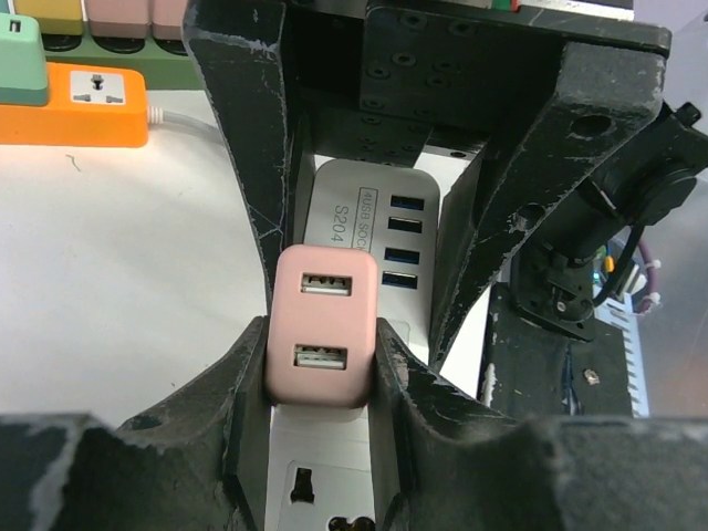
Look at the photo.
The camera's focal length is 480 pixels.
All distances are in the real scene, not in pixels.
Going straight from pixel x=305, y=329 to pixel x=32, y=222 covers 24.6 centimetres.
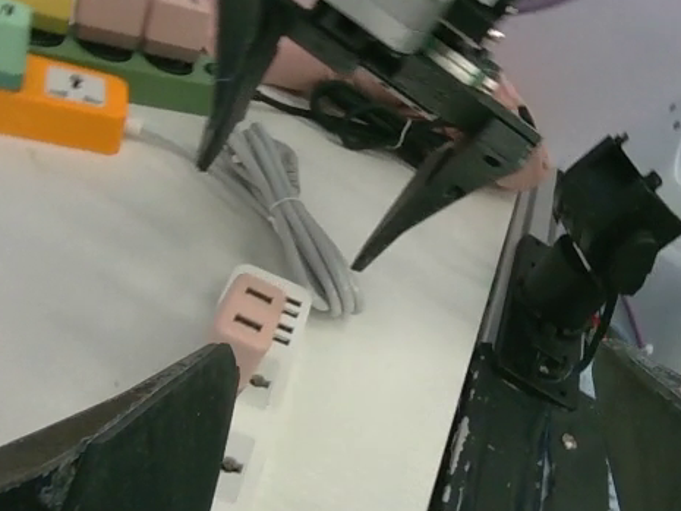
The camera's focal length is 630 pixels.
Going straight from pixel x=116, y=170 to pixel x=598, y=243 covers 32.6 centimetres.
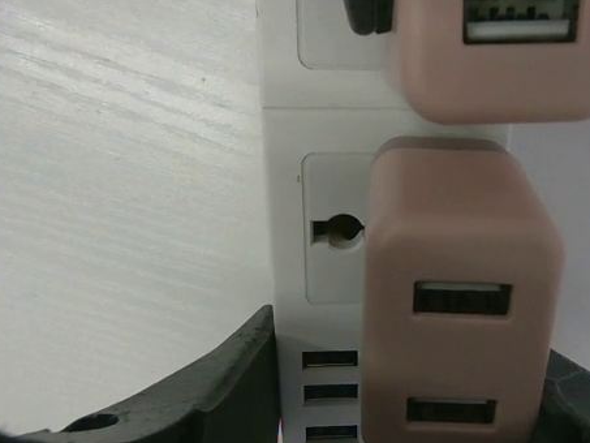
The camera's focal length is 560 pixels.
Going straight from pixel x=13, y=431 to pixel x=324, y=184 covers 14.4 centimetres.
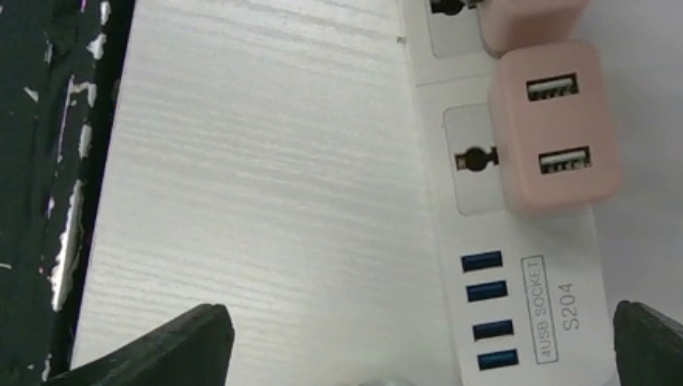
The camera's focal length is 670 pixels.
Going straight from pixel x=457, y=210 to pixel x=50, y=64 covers 15.5 centimetres.
